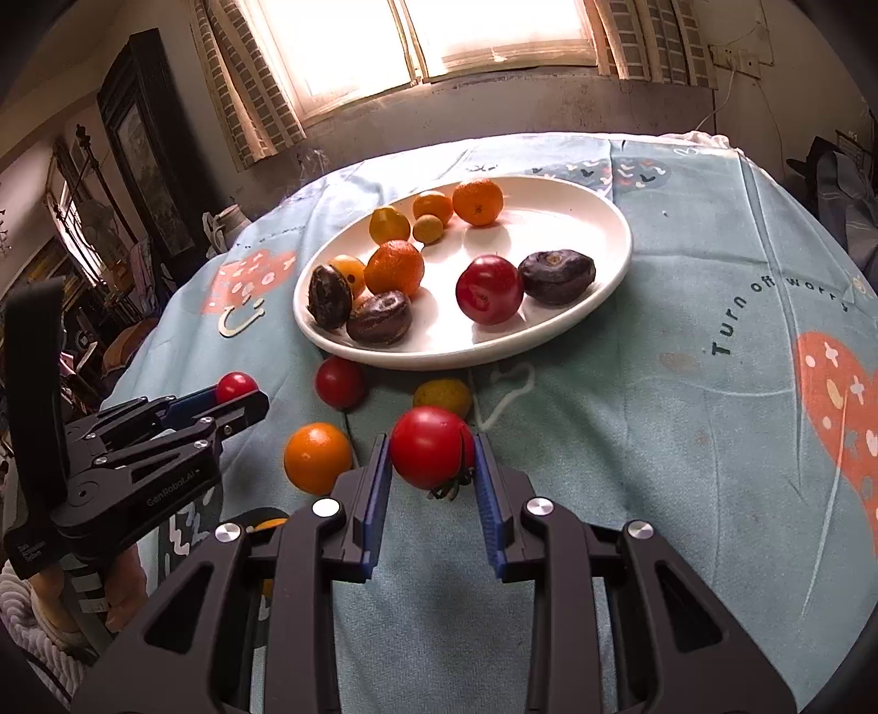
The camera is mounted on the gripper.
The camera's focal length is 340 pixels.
[request] Estimate how far from the lens the red fruit at column 489, row 291 is.
(a) 17.4 centimeters (b) 9.7 centimeters
[reply] (a) 17.4 centimeters
[request] Judging by the image, how wide do you think the red fruit at column 489, row 291 is?
(a) 1.6 centimeters (b) 2.4 centimeters (c) 3.6 centimeters (d) 1.1 centimeters
[reply] (c) 3.6 centimeters
[request] How do the small yellow fruit at column 449, row 395 and the bright orange at column 477, row 201 compare, which is closer to the camera?
(a) the small yellow fruit (b) the bright orange
[reply] (a) the small yellow fruit
